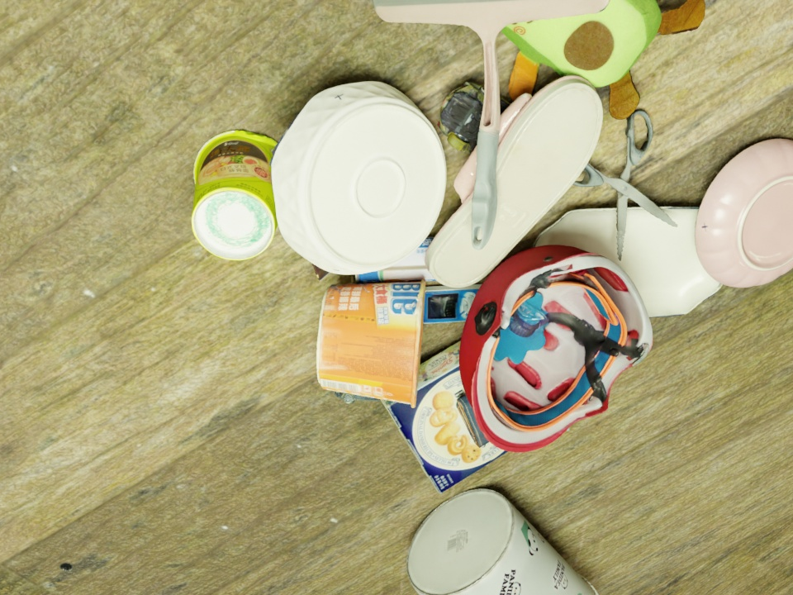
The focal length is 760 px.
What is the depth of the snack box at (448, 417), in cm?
102.2
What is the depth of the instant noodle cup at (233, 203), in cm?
79.5
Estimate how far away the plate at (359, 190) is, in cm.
78.9
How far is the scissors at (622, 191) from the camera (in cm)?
88.6
